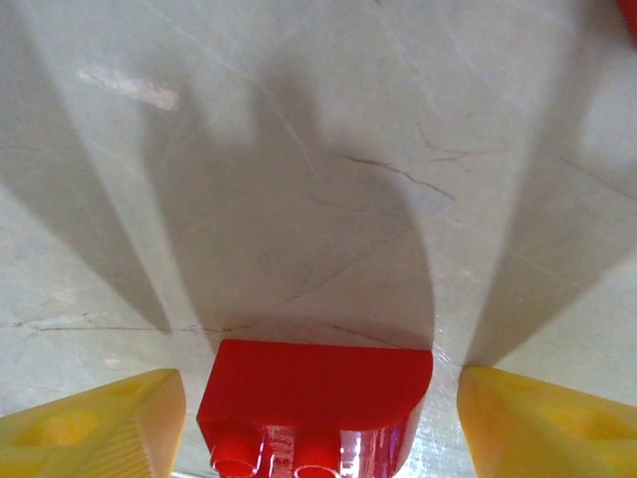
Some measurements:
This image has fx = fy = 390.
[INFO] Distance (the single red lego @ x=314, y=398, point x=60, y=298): 2.4 inches
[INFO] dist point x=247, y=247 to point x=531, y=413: 2.3 inches
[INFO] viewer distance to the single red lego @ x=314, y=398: 3.0 inches
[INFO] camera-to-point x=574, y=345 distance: 3.2 inches
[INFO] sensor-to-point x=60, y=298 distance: 3.4 inches
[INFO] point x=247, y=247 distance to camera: 2.8 inches
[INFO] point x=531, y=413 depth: 2.6 inches
